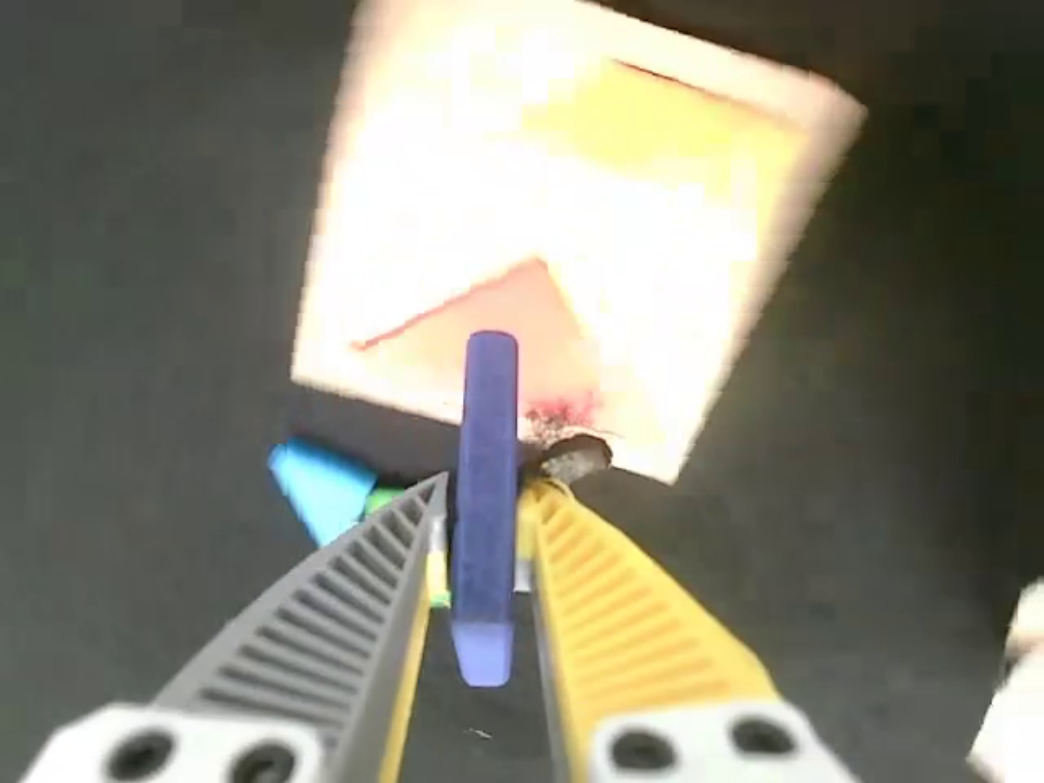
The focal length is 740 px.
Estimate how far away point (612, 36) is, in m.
0.186
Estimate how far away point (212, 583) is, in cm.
28.1
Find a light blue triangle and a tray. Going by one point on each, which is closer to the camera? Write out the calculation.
Light blue triangle: pixel (318, 483), depth ~ 24.5 cm
Tray: pixel (393, 245), depth ~ 21.5 cm
Depths: 21.5 < 24.5
Closer to the camera: tray
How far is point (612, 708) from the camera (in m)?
0.081
